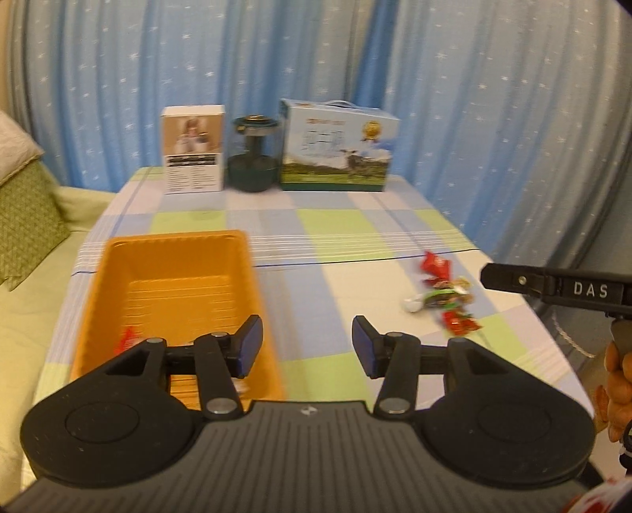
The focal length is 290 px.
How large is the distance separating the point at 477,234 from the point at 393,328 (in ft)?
3.205

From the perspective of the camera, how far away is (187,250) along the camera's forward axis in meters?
0.403

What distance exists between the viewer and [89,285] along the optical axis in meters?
0.366

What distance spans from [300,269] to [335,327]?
12.4 centimetres

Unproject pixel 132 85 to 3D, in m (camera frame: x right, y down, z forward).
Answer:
(-0.611, -0.568, 0.770)

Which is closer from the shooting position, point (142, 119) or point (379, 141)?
point (379, 141)

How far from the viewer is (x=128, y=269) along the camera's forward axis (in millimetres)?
381

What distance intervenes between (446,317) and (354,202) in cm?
37.2

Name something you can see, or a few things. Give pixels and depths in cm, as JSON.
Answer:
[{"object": "dark green jar", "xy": [252, 156], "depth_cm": 64.5}, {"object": "handle", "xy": [339, 102], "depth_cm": 65.6}, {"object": "white-and-tan product box", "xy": [193, 150], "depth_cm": 57.6}, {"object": "wide orange plastic tray", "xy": [173, 284], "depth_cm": 40.6}, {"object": "red foil wrapper", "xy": [126, 340], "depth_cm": 27.6}, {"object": "checked blue-and-green tablecloth", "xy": [316, 284], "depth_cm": 45.5}]

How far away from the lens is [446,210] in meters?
1.007

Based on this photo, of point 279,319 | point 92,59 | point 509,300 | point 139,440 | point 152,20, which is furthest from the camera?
point 92,59

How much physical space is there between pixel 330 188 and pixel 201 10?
70.6 centimetres

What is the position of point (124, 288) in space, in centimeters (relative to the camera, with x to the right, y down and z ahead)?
(-26.7, 5.6, 36.6)

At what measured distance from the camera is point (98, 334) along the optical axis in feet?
0.859

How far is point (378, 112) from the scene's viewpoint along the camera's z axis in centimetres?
67.9

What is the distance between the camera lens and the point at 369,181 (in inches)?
28.98

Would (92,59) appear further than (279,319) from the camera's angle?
Yes

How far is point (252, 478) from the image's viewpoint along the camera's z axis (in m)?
0.039
